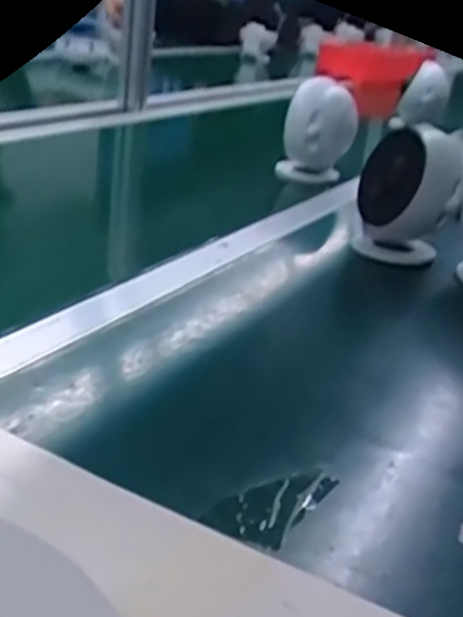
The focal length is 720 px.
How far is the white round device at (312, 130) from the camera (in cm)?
99.0
